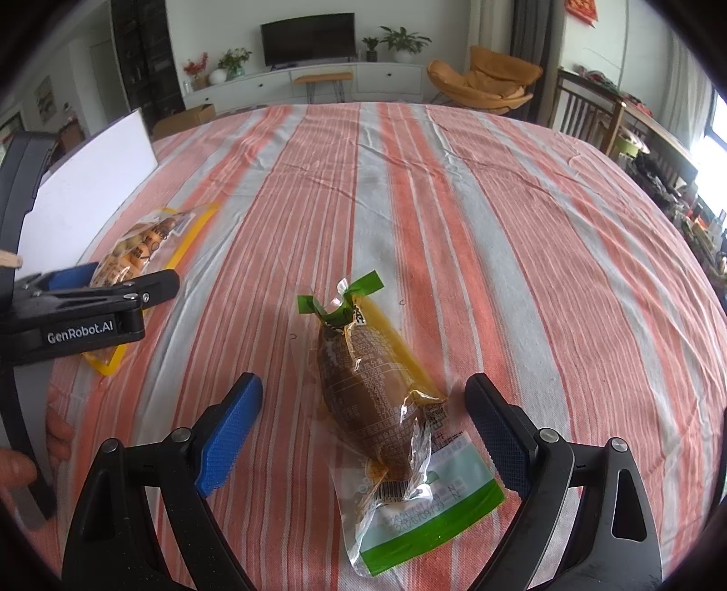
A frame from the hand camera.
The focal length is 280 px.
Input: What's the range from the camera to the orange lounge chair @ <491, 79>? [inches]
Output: Its depth is about 54.0 in.
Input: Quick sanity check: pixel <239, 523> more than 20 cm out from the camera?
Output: no
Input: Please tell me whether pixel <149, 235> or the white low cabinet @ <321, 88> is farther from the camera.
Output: That's the white low cabinet @ <321, 88>.
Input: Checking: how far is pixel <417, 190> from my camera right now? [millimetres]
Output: Looks like 208 mm.
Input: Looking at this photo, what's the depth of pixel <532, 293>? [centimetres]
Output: Approximately 14.5 cm.
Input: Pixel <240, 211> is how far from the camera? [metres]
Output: It's roughly 0.200 m from the lens.
